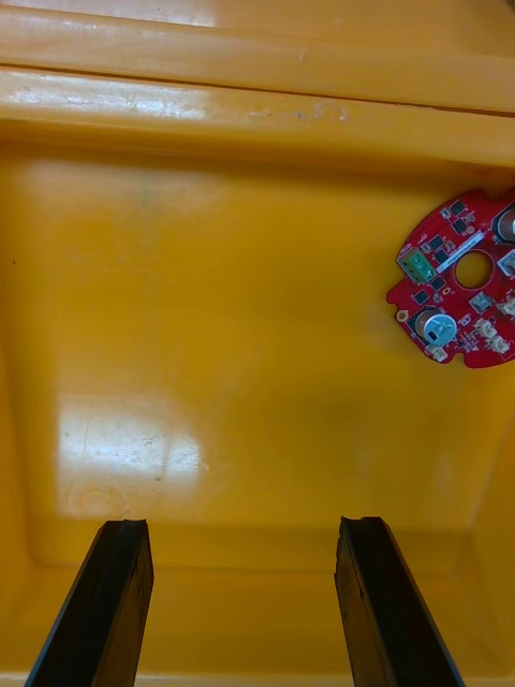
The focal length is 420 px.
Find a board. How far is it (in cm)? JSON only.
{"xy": [457, 284], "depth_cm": 21.8}
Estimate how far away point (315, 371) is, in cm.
24.2
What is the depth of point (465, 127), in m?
0.139
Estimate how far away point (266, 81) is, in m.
0.132
